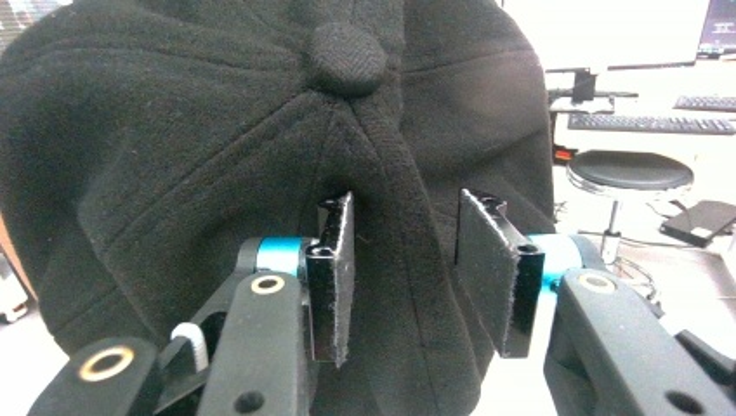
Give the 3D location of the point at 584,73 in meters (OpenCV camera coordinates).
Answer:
(0.845, -0.523, 1.463)

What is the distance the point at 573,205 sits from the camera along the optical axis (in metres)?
1.712

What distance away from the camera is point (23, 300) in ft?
6.142

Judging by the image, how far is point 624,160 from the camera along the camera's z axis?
1.181m

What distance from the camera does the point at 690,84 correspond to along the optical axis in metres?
1.361

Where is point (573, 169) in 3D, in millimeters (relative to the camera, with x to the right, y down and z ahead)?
(638, -119, 1163)

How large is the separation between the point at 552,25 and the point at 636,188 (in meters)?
0.734

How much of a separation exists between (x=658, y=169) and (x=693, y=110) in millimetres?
375

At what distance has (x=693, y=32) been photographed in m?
1.212

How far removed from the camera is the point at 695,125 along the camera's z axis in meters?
1.143

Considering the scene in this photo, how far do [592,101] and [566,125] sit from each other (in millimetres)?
308

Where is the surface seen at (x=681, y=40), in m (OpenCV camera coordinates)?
(1.034, -0.550, 1.235)

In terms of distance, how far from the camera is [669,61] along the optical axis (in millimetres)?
1272

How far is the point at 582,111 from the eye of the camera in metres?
1.385

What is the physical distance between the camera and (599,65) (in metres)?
1.376

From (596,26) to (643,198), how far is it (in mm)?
693
